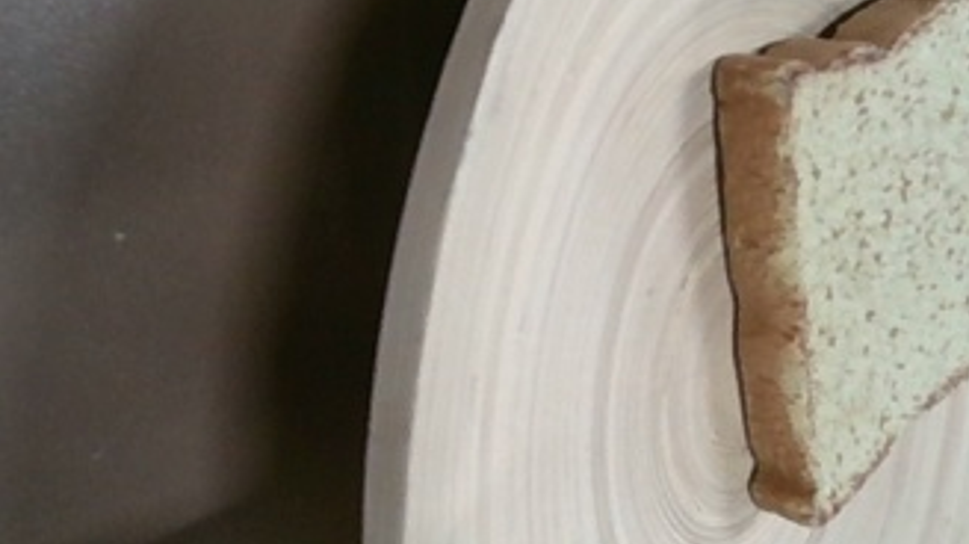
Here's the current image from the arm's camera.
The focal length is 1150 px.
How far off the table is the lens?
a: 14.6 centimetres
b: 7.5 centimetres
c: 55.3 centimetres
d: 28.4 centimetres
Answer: a
